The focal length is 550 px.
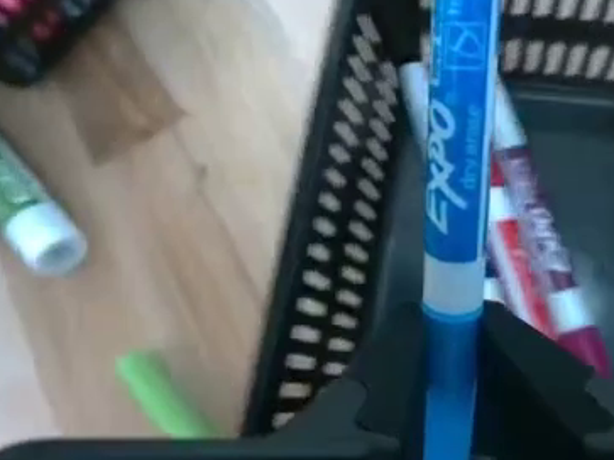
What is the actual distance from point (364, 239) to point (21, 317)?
4.89 inches

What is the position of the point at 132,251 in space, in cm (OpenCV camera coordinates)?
(-6.0, 0.7, 20.4)

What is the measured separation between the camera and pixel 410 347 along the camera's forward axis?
3.22 inches

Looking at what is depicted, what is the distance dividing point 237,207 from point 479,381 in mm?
123

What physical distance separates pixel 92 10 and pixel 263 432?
18.5 cm

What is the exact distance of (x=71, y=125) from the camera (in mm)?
226

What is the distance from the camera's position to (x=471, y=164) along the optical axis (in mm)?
81

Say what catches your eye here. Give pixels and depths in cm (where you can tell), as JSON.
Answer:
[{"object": "black mesh plastic tray", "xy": [362, 173]}, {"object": "blue-capped white marker", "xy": [450, 173], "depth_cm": 8.2}]

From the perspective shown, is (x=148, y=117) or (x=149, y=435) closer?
(x=149, y=435)

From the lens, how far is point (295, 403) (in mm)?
134

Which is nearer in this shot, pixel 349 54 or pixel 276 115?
pixel 349 54

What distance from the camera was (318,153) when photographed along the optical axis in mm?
140

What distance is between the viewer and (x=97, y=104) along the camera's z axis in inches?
8.92

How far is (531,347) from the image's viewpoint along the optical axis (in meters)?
0.079

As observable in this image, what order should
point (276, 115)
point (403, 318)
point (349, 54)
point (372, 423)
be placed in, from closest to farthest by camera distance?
point (372, 423), point (403, 318), point (349, 54), point (276, 115)

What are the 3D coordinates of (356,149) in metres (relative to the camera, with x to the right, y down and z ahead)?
(0.015, -0.023, 0.160)

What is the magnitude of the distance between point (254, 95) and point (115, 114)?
54 millimetres

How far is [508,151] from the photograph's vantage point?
0.545 ft
